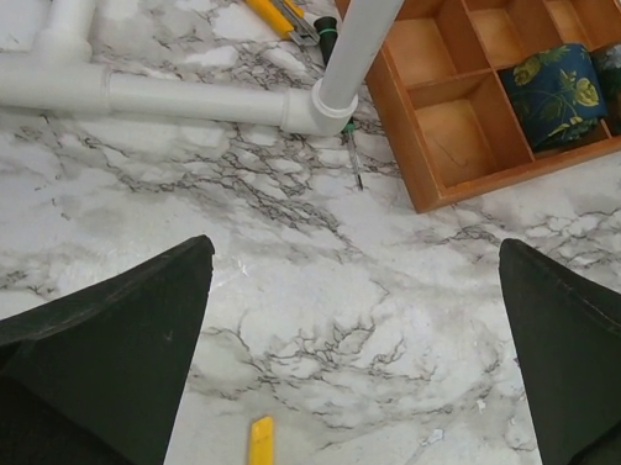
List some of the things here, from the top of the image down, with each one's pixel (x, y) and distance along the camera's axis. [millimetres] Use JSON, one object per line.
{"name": "screwdriver", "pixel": [326, 27], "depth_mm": 397}
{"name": "floral fabric roll", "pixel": [556, 95], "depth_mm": 361}

